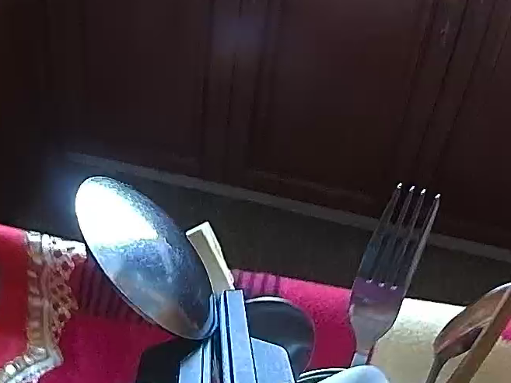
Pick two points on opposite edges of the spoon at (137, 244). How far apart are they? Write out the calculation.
True size: about 4.3 cm
Edge pixels: (86, 179), (208, 336)
Size in pixels = sqrt((208 - 86)^2 + (336 - 179)^2) = 199 px
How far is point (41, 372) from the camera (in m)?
0.299
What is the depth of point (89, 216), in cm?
9.0
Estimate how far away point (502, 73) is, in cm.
77.4
